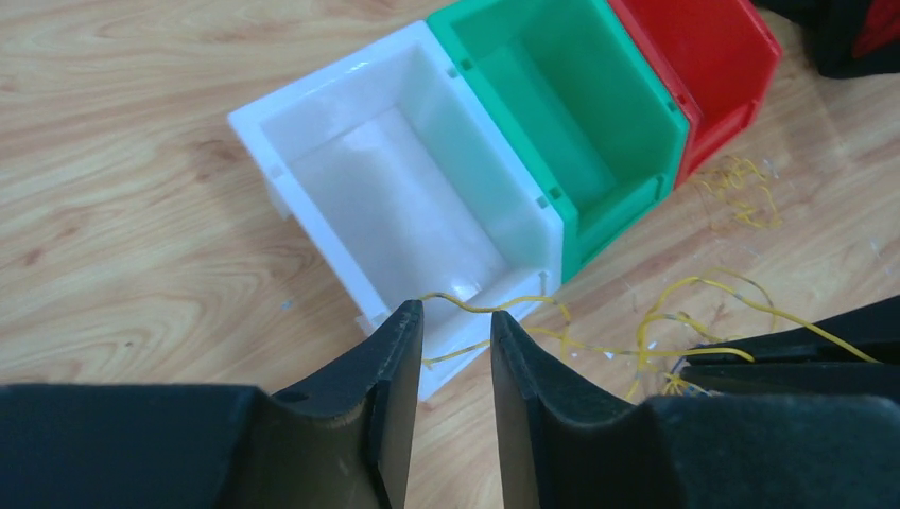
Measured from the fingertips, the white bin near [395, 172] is 19 centimeters away.
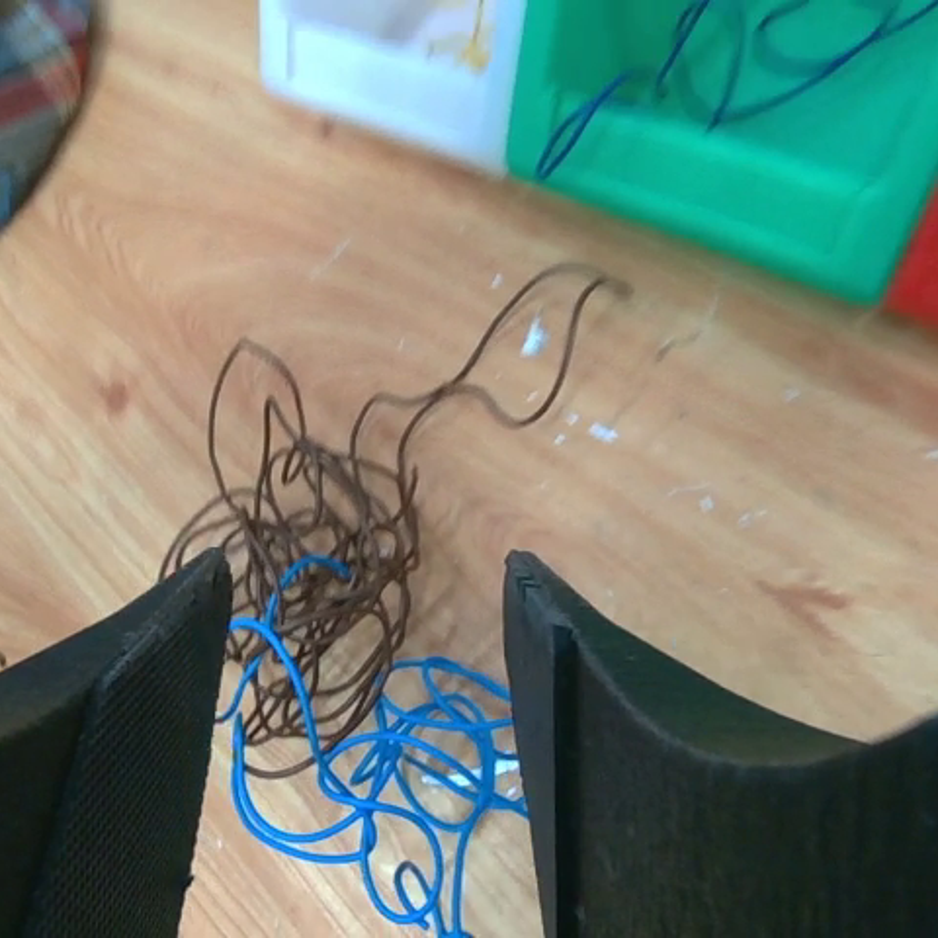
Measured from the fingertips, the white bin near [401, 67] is 21 centimeters away.
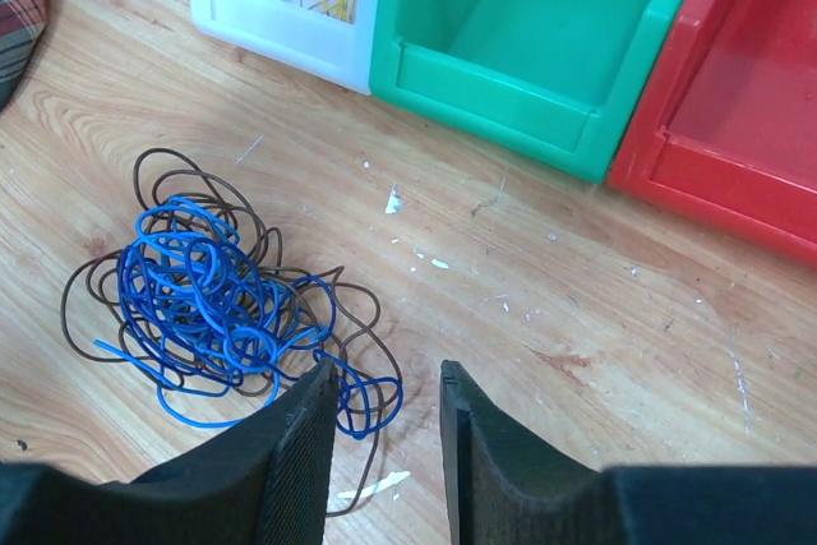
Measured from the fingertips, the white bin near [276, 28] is 22 centimeters away.
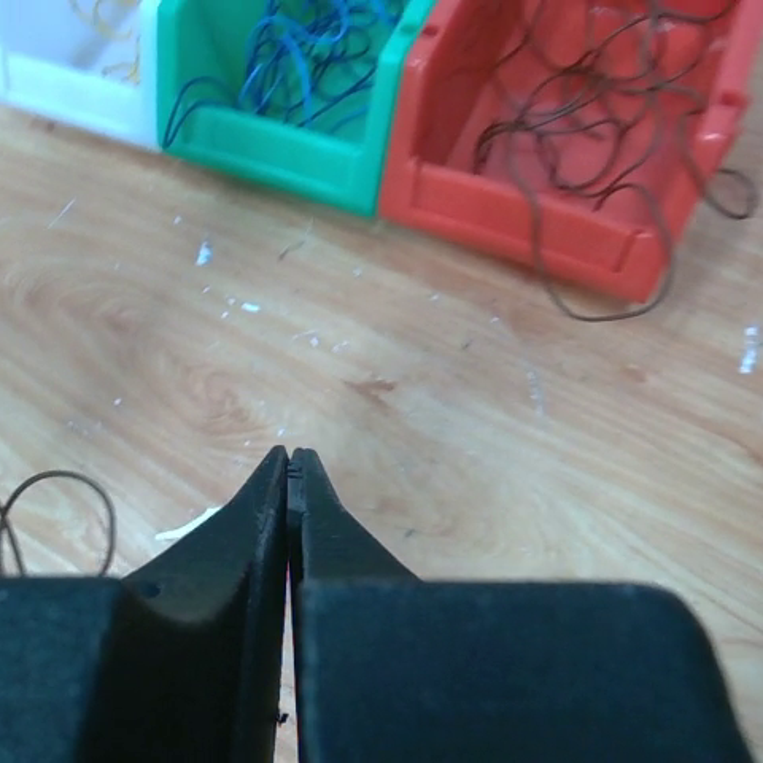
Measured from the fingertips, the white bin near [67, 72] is 30 centimeters away.
